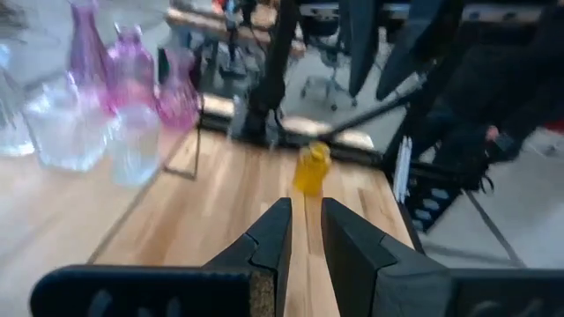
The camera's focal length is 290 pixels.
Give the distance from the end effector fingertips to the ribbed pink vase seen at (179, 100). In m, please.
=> 0.355
